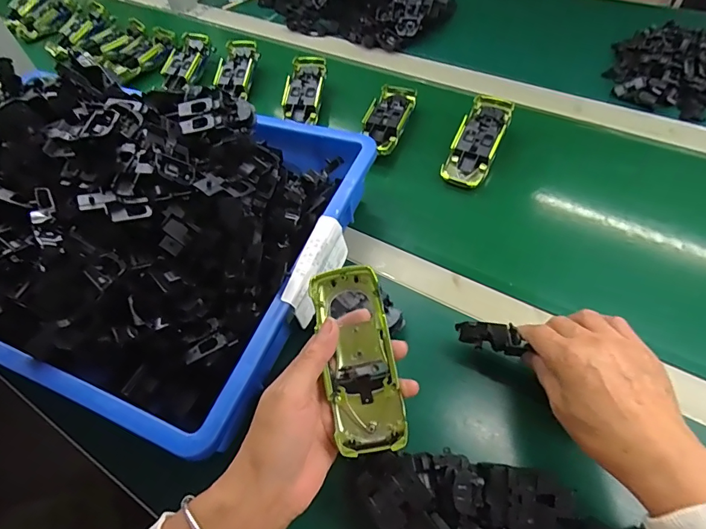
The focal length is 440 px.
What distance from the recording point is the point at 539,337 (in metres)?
0.351

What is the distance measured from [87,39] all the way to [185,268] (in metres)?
0.671

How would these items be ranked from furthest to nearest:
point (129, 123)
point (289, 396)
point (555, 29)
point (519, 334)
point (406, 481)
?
point (555, 29), point (129, 123), point (519, 334), point (406, 481), point (289, 396)

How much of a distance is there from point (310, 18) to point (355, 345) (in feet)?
2.267

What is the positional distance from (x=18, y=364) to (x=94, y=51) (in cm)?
65.4

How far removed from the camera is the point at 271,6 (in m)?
0.872

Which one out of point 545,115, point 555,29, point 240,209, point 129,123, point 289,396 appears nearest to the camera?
point 289,396

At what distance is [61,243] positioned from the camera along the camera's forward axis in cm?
38.9

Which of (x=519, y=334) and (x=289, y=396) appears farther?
(x=519, y=334)

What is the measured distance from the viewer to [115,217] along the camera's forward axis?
0.403 m

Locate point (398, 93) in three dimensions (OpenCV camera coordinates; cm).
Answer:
(6.6, -24.7, 64.5)

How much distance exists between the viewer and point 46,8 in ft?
2.936

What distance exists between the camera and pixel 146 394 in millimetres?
415

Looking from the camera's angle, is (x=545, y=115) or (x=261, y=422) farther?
(x=545, y=115)

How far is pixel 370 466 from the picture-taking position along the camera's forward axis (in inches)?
13.51

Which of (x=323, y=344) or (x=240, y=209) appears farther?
(x=240, y=209)

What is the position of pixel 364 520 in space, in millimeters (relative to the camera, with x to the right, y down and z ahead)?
(8, 192, 334)

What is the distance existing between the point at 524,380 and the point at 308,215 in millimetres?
258

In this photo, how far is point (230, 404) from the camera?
0.340 m

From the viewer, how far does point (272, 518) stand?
0.916 feet

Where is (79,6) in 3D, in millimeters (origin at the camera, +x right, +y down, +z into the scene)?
(-541, -509, 871)

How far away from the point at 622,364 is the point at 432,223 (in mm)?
283

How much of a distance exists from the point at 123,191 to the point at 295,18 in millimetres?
554
